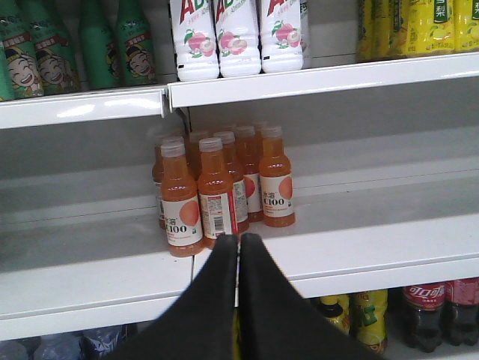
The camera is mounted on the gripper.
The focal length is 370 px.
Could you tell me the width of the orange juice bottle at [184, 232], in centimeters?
approx. 5.9 cm
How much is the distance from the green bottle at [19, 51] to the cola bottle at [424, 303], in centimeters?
approx. 84.4 cm
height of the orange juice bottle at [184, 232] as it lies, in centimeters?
approx. 19.1 cm
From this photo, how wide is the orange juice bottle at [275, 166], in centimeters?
approx. 5.7 cm
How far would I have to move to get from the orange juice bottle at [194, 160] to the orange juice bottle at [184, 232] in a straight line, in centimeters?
approx. 13.3 cm
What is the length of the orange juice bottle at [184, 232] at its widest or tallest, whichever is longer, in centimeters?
approx. 20.0 cm
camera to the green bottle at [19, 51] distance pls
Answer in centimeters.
approx. 55.2 cm
